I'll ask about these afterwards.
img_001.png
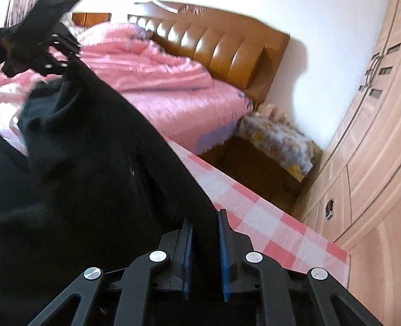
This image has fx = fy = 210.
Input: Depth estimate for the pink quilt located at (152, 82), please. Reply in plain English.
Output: About 996 millimeters from the camera.
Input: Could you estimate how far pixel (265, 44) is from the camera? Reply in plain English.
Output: About 1276 millimeters from the camera.
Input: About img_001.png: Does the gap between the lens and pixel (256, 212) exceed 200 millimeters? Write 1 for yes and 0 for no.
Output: 1
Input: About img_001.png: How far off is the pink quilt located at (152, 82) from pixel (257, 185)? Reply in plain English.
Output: Straight line: 959 millimeters.
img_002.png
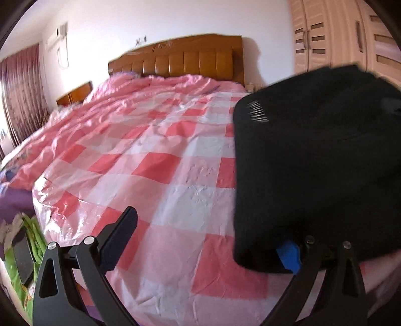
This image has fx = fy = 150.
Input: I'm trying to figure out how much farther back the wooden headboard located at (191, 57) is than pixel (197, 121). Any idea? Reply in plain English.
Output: About 1026 millimeters.
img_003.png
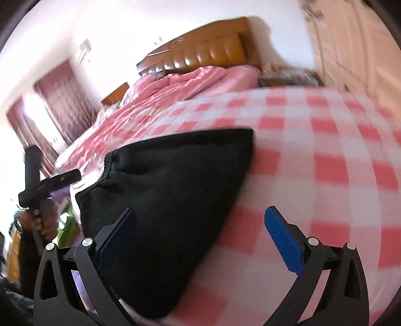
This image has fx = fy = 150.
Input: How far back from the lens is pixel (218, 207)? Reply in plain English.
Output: That's 170 millimeters.
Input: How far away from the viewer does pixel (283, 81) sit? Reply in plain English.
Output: Pixel (283, 81) sits about 1021 millimeters away.
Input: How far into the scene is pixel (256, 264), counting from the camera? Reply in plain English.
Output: About 129 millimeters from the camera.
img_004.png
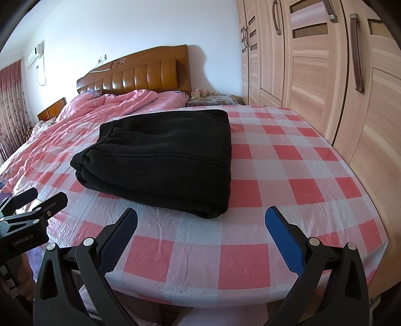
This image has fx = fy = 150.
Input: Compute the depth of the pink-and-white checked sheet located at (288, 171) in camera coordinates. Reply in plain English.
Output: It's about 248 millimeters away.
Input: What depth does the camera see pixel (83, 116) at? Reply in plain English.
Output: I'd estimate 1000 millimeters.
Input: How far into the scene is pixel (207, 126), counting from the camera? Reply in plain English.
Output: Pixel (207, 126) sits about 293 millimeters away.
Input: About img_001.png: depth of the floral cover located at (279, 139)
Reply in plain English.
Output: It's 1214 millimeters away.
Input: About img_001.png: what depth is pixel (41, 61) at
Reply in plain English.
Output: 215 millimeters.
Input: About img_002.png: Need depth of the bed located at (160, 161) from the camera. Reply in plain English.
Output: About 214 millimeters from the camera.
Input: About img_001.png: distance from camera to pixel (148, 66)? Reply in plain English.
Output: I'd say 1161 millimeters.
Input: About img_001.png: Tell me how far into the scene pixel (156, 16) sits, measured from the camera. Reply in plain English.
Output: 1661 millimeters.
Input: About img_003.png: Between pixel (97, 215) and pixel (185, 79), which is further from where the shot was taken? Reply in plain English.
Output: The farther one is pixel (185, 79).
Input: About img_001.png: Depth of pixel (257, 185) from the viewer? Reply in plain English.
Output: It's roughly 1435 millimeters from the lens.
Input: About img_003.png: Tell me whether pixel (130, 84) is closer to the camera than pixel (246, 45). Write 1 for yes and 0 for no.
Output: 0
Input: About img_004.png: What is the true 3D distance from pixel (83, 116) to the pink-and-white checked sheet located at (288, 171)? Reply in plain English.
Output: About 1466 millimeters.
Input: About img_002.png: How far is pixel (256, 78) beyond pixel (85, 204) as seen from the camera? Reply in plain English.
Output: Close to 1314 millimeters.
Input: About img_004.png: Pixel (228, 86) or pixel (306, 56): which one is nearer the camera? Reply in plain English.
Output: Pixel (306, 56) is closer to the camera.
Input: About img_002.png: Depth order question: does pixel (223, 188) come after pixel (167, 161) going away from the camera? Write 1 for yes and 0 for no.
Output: 0
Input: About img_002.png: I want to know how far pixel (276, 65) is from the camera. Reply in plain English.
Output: Roughly 1302 millimeters.
